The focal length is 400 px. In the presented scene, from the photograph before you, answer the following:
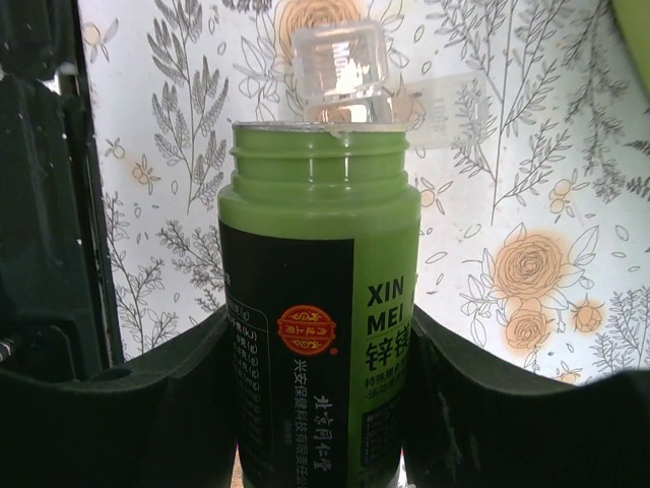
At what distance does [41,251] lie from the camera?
208mm

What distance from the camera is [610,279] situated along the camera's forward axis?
0.780ft

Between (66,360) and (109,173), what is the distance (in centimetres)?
11.2

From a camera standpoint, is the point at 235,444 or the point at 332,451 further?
the point at 235,444

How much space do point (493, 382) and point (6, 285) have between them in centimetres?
24.7

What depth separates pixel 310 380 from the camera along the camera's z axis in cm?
8.8

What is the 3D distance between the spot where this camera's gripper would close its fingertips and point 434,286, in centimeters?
10.3

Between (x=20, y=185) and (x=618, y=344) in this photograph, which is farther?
(x=618, y=344)

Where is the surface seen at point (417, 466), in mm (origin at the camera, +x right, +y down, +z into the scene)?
(24, 57, 104)

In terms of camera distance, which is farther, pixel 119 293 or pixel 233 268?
pixel 119 293

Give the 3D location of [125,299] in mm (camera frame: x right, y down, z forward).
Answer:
(-110, 28, 218)

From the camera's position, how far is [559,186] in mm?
217

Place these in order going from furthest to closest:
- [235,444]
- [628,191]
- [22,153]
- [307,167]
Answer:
[628,191] → [22,153] → [235,444] → [307,167]

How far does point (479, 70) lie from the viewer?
0.642ft

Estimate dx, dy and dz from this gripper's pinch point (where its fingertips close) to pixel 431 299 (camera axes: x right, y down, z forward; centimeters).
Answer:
(6.3, 1.0, 8.3)

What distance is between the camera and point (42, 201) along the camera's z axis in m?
0.201

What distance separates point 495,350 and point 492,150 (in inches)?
4.79

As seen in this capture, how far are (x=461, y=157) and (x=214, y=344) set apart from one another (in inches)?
6.50

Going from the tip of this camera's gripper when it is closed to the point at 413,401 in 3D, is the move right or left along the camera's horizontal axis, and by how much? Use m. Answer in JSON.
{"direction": "right", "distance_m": 0.025}

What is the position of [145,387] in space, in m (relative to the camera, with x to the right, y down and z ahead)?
(-0.028, 0.022, 0.061)

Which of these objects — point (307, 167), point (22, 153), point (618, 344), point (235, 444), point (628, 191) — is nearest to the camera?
point (307, 167)

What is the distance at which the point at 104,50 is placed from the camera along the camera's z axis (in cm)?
18.1

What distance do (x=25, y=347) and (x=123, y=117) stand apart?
14.1cm

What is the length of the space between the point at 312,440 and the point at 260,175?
0.062m

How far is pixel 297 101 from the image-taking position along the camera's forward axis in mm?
194

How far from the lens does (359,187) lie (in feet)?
0.259

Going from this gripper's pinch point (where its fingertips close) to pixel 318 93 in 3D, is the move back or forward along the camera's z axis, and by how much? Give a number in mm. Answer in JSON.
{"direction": "forward", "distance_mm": 25}
